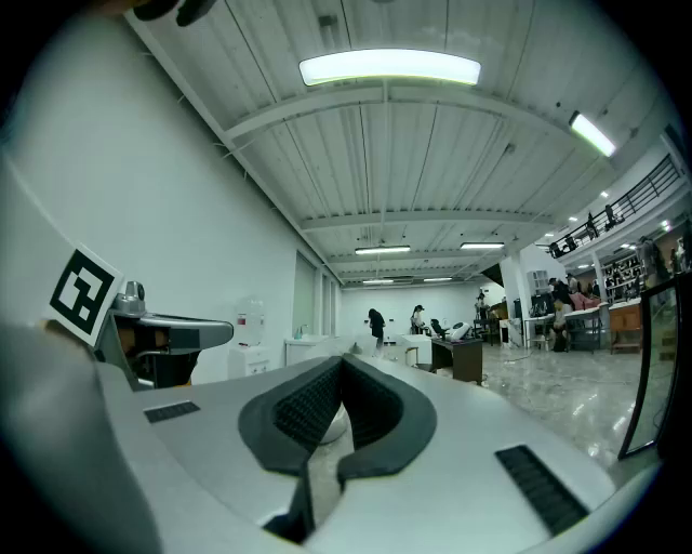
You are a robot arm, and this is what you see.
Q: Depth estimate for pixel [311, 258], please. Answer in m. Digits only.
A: 3.90
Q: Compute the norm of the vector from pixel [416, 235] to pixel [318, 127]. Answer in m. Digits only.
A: 2.89
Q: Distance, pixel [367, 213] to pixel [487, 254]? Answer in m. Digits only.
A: 4.05
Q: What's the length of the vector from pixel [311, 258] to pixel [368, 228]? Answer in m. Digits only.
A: 1.55
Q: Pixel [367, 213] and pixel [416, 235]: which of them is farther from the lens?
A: pixel [416, 235]
